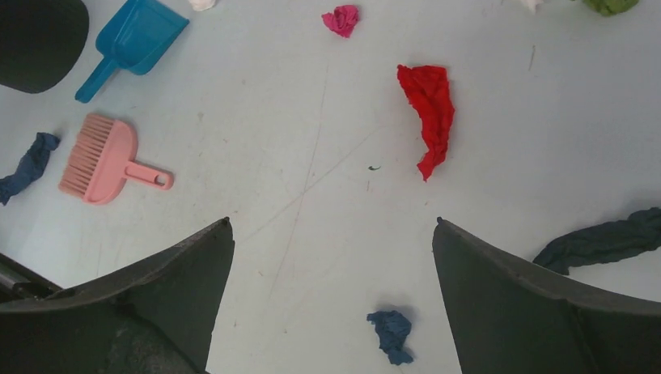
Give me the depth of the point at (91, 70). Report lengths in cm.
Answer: 54.3 centimetres.
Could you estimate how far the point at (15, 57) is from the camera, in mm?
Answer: 502 millimetres.
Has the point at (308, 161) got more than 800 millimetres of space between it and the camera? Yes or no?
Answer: No.
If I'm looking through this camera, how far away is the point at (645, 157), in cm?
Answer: 27.3 centimetres.
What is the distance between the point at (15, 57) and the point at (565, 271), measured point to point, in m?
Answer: 0.723 metres.
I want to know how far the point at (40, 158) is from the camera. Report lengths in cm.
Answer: 52.2 centimetres.
